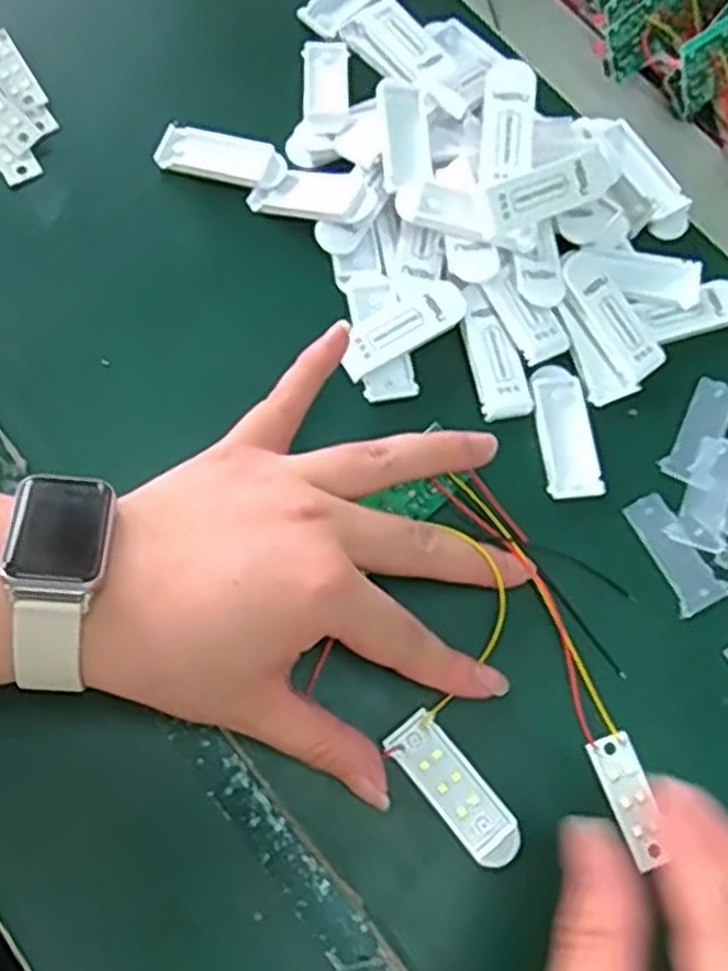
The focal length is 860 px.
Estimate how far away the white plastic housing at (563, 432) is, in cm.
35.1
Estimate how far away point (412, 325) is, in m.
0.350
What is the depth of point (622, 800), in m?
0.308
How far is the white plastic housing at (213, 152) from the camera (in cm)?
38.2
